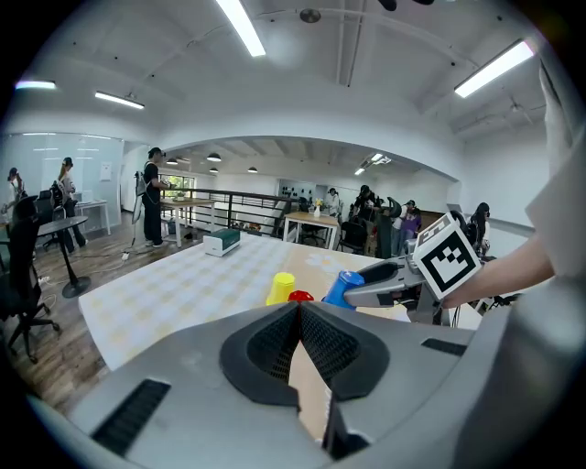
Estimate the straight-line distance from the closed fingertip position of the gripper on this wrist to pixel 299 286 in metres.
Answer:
0.30

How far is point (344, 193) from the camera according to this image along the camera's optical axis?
14.433 ft

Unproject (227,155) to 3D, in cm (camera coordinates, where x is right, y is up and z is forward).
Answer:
(-257.6, 296.1, 444.1)

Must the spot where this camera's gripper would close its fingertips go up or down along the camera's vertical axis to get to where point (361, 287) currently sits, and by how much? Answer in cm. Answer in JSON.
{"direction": "down", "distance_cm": 2.8}

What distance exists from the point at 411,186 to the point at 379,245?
3986 millimetres

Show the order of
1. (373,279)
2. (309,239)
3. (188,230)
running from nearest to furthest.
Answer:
(373,279), (188,230), (309,239)

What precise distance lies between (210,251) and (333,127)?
2584 mm

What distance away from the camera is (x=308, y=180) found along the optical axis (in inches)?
176.56

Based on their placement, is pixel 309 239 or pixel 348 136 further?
pixel 309 239

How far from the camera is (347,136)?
1968 millimetres

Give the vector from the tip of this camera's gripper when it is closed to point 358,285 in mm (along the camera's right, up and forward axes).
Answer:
(91, -28, 93)

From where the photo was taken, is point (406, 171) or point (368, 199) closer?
point (368, 199)

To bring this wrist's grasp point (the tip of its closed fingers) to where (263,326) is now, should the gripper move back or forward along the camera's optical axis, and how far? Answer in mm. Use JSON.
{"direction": "back", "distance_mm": 42}

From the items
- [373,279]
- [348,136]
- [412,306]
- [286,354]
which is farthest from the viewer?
[348,136]

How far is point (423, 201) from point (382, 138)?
7.508ft

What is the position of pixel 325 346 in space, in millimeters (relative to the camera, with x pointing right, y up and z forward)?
(18, -71, 73)

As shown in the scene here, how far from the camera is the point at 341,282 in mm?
213

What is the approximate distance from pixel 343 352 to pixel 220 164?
19.458ft

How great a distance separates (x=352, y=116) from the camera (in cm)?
186.3

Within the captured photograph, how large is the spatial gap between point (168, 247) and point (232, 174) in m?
3.72

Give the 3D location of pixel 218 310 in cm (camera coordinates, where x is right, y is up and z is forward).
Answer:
(-16.9, -16.5, 25.4)

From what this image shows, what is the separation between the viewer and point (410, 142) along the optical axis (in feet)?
5.81

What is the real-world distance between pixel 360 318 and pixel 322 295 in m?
0.32

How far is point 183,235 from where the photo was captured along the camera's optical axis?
2.30 m

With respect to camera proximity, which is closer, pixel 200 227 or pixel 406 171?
pixel 200 227

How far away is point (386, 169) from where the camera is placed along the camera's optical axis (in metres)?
3.90

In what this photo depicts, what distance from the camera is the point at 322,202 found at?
224.6 centimetres
